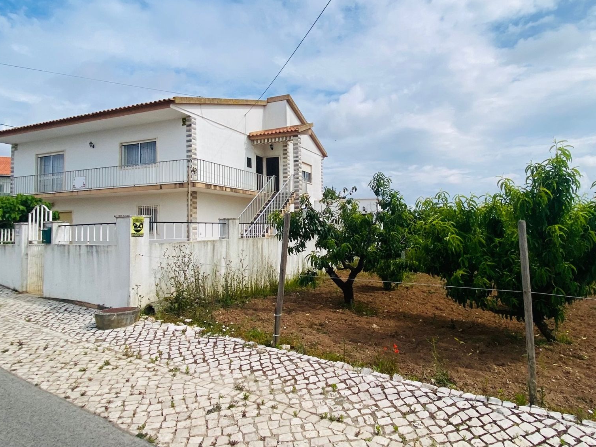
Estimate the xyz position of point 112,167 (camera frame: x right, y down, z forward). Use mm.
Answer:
(-7624, -2343, 16234)

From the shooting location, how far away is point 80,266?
849 cm

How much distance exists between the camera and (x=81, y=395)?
14.2ft

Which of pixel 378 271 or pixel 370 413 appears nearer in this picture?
pixel 370 413

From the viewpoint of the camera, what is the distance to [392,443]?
317cm

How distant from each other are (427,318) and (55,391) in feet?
18.7

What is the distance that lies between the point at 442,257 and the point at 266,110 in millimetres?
14846

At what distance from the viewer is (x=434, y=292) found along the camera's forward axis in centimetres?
988

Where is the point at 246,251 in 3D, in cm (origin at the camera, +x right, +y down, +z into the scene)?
(-126, 68, 950)

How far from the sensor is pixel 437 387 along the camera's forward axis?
398 cm

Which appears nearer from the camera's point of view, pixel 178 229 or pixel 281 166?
pixel 178 229

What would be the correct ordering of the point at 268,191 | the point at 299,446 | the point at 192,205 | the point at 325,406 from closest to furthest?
the point at 299,446, the point at 325,406, the point at 192,205, the point at 268,191

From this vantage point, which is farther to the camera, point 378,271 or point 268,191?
point 268,191

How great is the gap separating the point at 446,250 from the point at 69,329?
646 cm

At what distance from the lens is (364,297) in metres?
9.39

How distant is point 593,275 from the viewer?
4.89m

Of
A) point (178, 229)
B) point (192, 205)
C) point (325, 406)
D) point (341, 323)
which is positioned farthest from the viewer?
point (192, 205)

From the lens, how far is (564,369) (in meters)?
4.38

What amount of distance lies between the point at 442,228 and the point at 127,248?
223 inches

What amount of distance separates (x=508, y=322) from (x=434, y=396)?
3.65m

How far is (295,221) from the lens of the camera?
26.3ft

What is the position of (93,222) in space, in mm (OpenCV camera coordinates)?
(-9016, -78, 17490)

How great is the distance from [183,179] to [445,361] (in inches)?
481
